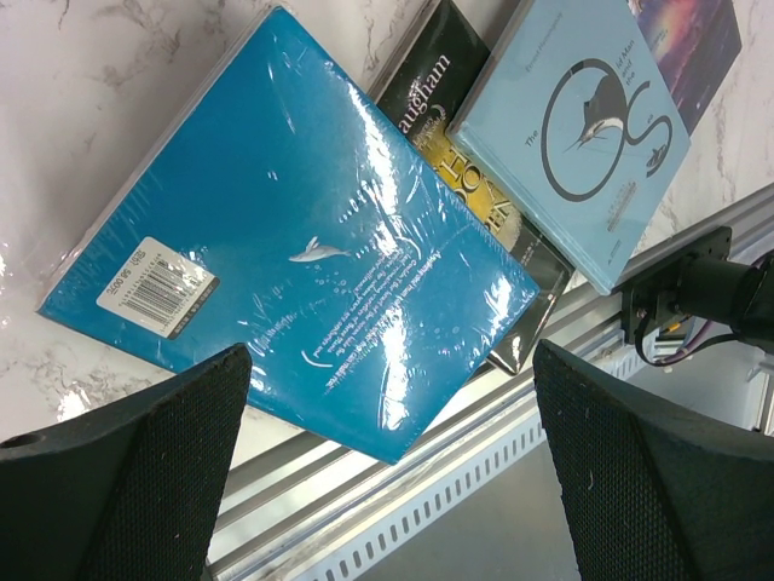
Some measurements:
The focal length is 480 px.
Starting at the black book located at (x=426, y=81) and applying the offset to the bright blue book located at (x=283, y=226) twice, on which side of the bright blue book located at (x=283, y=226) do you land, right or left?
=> left
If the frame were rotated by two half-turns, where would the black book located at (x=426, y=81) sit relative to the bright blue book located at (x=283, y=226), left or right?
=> right
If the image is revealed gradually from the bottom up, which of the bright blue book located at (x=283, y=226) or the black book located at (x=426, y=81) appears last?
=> the black book
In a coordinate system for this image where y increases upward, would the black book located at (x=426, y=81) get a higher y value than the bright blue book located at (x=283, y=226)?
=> yes
